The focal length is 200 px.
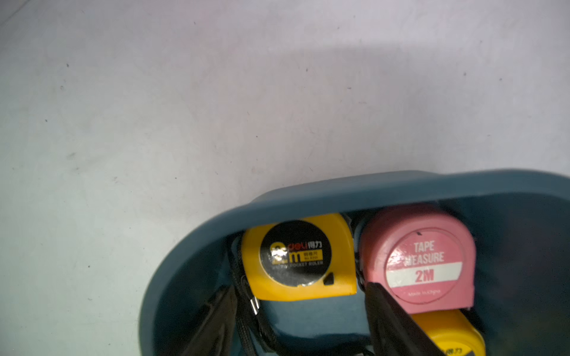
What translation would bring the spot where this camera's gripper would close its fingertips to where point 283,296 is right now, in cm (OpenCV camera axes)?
(-0.4, 0.6, 0.6)

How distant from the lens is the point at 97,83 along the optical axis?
0.106m

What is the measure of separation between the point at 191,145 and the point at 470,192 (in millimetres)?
122

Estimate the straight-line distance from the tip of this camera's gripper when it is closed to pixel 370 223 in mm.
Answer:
56

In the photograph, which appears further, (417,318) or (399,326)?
(417,318)

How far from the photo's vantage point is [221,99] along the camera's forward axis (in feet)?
0.352

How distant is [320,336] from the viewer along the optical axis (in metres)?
0.140

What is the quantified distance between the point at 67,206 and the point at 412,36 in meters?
0.215

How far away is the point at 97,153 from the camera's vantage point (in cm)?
11.4

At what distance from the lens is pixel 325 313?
0.136 meters

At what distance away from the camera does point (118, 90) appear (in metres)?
0.106

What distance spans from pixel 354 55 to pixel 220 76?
0.070m

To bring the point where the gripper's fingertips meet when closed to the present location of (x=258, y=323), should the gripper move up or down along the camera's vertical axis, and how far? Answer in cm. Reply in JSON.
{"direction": "down", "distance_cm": 3.1}

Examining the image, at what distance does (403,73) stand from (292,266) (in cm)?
10.8

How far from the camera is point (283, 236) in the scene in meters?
0.093

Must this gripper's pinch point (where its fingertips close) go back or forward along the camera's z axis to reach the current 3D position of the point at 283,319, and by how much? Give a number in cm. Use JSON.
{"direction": "forward", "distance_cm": 4.2}

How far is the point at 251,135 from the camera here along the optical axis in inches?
4.40

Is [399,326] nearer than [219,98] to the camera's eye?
Yes

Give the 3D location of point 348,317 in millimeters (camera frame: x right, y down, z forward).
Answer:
(39, 89, 136)

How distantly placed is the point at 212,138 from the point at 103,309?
14.0 centimetres

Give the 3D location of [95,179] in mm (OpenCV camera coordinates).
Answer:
(-116, 1, 118)

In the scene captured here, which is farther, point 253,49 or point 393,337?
point 253,49

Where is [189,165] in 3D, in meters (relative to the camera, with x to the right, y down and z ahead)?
(-0.059, -0.007, 0.116)

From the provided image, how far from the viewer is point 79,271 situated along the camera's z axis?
0.132m

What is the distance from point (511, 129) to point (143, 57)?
0.200 metres
